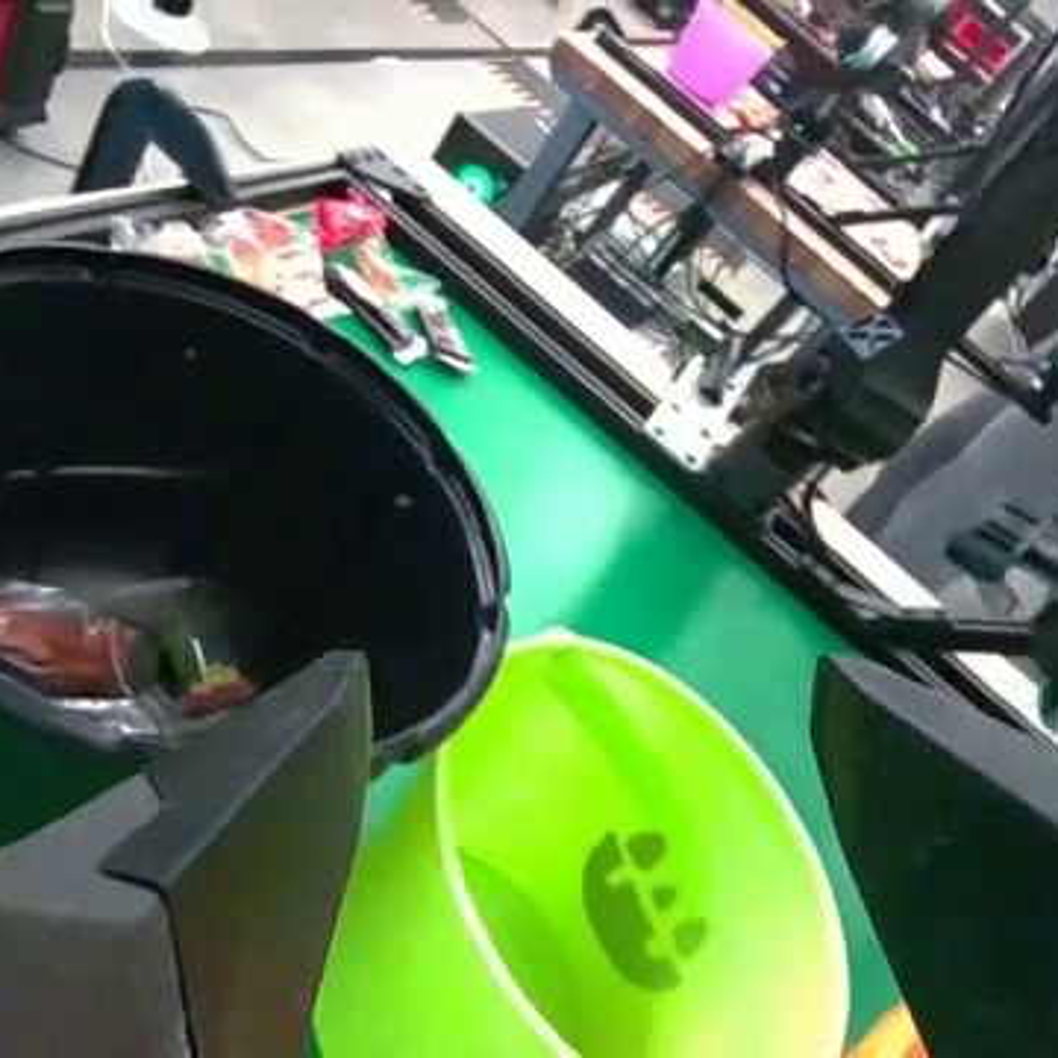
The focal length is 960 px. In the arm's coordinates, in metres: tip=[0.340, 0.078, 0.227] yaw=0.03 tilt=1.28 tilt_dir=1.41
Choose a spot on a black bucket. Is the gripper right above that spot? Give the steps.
Black bucket: pixel (104, 415)
Spot straight below the gripper: below the image
Gap right in the image ≈ -0.082 m
Gap up in the image ≈ 0.202 m
Image right, in the arm's axes = (cos(yaw), sin(yaw)) = (cos(0.03), sin(0.03)) = (1.000, 0.030)
Image up, in the arm's axes = (-sin(yaw), cos(yaw)) = (-0.030, 1.000)
Move = gap right × image right + gap up × image up = -0.082 × (1.000, 0.030) + 0.202 × (-0.030, 1.000) = (-0.088, 0.200) m
Target = tip + move = (0.340, 0.078) + (-0.088, 0.200) = (0.252, 0.278) m
Distance to move = √((-0.088)² + 0.200²) = 0.219 m
Lined up (within 0.02 m)? 0.219 ≥ 0.02, so no
